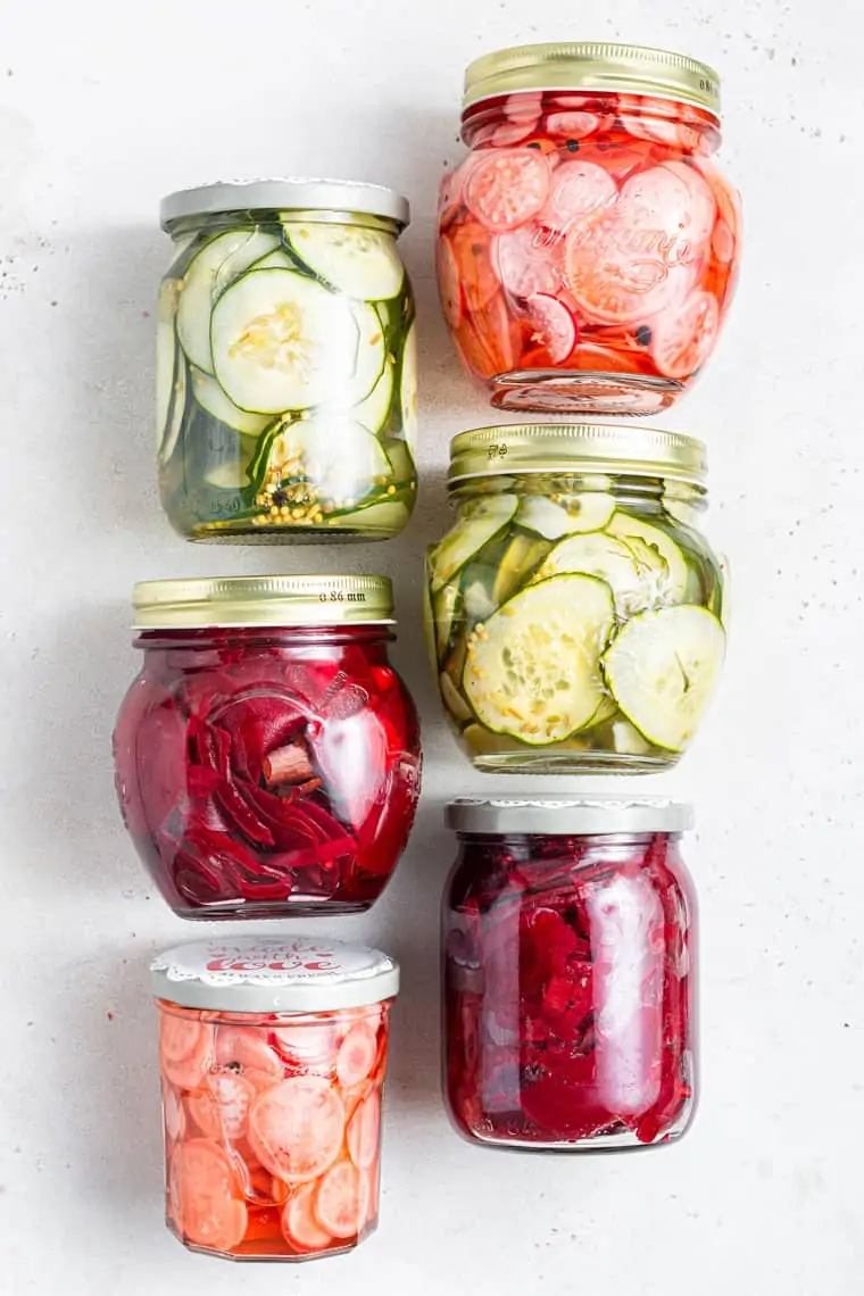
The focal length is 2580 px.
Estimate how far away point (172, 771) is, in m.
0.865
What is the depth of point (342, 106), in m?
0.955
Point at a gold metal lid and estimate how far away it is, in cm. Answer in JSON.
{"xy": [262, 601], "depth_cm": 87.2}
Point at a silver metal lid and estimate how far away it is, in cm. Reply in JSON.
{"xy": [272, 974], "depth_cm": 87.5}
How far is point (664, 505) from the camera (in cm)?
88.8
